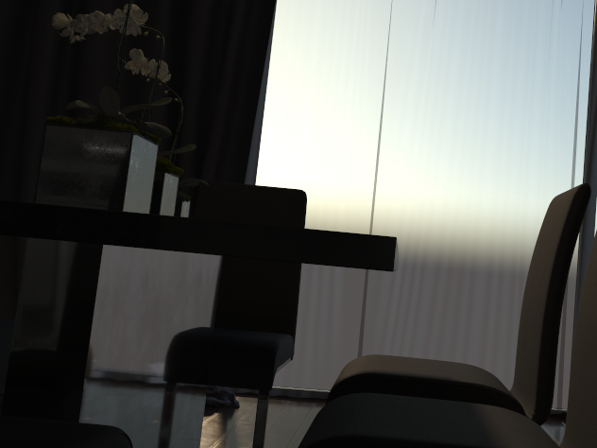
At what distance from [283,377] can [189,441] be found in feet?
7.89

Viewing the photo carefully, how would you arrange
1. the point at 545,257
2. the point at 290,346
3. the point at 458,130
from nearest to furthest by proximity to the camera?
1. the point at 545,257
2. the point at 290,346
3. the point at 458,130

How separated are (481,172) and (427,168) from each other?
32cm

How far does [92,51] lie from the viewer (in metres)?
4.33

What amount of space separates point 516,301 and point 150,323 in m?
3.15

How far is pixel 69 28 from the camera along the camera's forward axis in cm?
175

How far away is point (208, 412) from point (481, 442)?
2863mm

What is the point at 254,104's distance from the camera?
4.36 metres

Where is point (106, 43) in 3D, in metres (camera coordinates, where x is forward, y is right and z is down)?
(4.36, -0.97, -0.92)

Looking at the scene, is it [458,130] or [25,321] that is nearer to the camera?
[25,321]

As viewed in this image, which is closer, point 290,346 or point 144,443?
point 144,443

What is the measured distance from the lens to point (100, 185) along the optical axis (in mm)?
1441

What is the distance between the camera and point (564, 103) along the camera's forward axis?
450cm

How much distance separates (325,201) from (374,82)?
0.71 metres

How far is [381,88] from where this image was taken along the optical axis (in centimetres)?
450

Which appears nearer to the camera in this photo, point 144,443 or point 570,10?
point 144,443

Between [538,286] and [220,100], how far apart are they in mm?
2660

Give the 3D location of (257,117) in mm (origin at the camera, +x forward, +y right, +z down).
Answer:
(4498, -218, -571)

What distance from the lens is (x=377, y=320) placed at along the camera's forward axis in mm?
4463

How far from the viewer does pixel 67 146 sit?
1.45 meters

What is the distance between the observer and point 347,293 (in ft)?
14.7

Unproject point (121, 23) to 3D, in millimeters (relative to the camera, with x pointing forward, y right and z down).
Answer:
(1754, -363, -416)

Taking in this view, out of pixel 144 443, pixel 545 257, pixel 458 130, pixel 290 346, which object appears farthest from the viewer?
pixel 458 130
